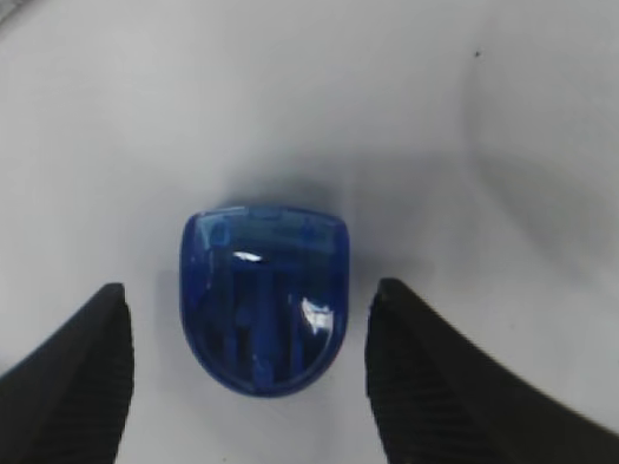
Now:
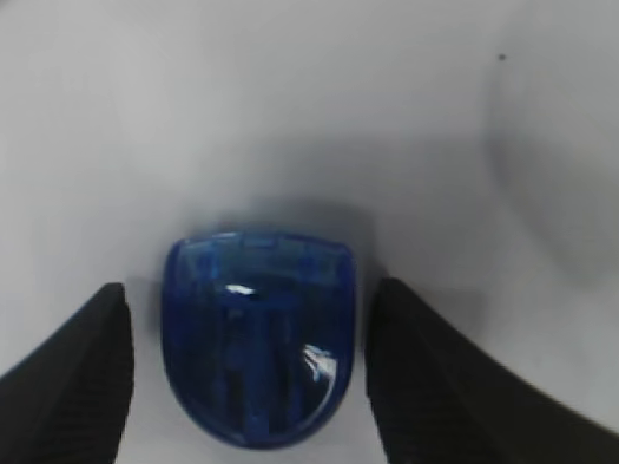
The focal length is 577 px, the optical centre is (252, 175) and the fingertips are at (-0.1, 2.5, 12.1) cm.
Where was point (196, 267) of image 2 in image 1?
[210, 236]
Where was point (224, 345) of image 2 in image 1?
[234, 304]
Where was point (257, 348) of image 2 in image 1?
[263, 307]
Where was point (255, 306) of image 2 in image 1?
[262, 270]
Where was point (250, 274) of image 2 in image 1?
[257, 242]
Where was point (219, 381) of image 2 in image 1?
[230, 337]
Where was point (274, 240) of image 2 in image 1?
[278, 212]
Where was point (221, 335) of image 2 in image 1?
[231, 296]
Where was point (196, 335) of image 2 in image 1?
[210, 296]
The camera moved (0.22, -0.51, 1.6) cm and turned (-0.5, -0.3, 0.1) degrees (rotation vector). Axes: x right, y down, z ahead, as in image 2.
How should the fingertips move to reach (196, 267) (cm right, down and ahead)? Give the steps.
Match in image 1: (210, 236)
Lens distortion: small
With the camera's turn undone = (210, 236) rotated by (0.5, 0.3, -0.1) degrees = (213, 231)
Shift in y = 231 - 267 = -36 px
Pixels from centre = 231 - 175 = 56 px
Depth = (focal length * move down - pixels from centre * move ahead) / shift = (577 * (-0.51) - 56 * 1.6) / (-36) = (-294.27 - 89.6) / (-36) = -383.87 / (-36) = 10.7 cm
Right of the camera = (x - centre x) * depth / focal length = (196 - 252) * 10.7 / 577 = -1.0 cm
Down from the camera = (y - centre y) * depth / focal length = (267 - 175) * 10.7 / 577 = 1.7 cm
From the fingertips = (right, down, depth) - fingertips = (-1.0, 1.7, 10.7) - (-0.1, 2.5, 12.1) = (-0.9, -0.8, -1.4) cm
Would closing now pinch that exact spot? maybe
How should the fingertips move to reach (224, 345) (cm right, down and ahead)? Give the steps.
Match in image 1: (234, 304)
Lens distortion: small
With the camera's turn undone = (234, 304) rotated by (0.5, 0.3, -0.1) degrees = (237, 299)
Shift in y = 299 - 345 = -46 px
Pixels from centre = 299 - 175 = 124 px
Depth = (focal length * move down - pixels from centre * move ahead) / shift = (577 * (-0.51) - 124 * 1.6) / (-46) = (-294.27 - 198.4) / (-46) = -492.67 / (-46) = 10.7 cm
Right of the camera = (x - centre x) * depth / focal length = (224 - 252) * 10.7 / 577 = -0.5 cm
Down from the camera = (y - centre y) * depth / focal length = (345 - 175) * 10.7 / 577 = 3.2 cm
From the fingertips = (right, down, depth) - fingertips = (-0.5, 3.2, 10.7) - (-0.1, 2.5, 12.1) = (-0.4, 0.7, -1.4) cm
Would closing now pinch that exact spot? yes
